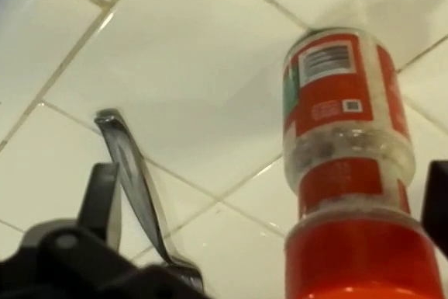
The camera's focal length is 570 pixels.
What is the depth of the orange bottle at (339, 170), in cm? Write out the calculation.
Real size ≈ 4.2 cm
Endpoints: (285, 171), (415, 170)
Apparent size = √((415 - 285)² + (171 - 170)²) = 130 px
Depth = focal length × real size / apparent size = 570 × 4.2 / 130 = 18.4 cm
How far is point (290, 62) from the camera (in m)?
0.238
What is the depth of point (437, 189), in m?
0.153
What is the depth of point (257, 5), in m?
0.233
